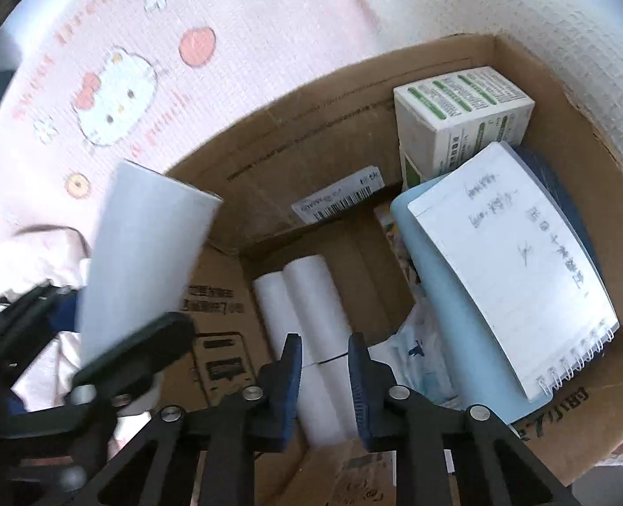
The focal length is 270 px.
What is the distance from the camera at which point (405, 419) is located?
0.064 meters

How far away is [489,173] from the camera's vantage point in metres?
0.105

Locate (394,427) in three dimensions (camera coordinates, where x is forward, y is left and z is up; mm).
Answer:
(63, -24, -50)

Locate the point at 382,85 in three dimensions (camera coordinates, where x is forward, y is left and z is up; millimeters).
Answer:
(119, -36, 88)

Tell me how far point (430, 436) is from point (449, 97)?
0.141 meters

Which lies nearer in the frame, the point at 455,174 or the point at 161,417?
the point at 161,417

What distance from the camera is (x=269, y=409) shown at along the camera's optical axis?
2.80 inches

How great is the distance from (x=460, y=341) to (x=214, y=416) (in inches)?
4.14

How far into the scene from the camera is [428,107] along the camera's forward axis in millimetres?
106

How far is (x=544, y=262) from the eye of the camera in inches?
3.45

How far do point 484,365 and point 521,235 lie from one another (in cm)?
6.2

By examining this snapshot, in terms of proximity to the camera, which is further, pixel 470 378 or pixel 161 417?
pixel 470 378

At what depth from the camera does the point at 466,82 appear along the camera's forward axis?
106 mm

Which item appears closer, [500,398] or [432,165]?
[500,398]

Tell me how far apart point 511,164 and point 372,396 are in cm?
12.2

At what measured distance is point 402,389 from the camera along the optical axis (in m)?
0.075

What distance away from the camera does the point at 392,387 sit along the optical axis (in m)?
0.076

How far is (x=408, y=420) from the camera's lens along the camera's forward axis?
0.061 metres

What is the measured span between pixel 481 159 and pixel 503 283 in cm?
6.1

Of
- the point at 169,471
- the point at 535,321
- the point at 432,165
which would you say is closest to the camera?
the point at 169,471

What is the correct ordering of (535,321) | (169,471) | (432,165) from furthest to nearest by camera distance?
(432,165), (535,321), (169,471)

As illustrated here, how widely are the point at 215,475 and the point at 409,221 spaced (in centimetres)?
12.8

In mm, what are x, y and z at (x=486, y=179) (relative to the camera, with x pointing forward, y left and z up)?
(105, -82, 36)
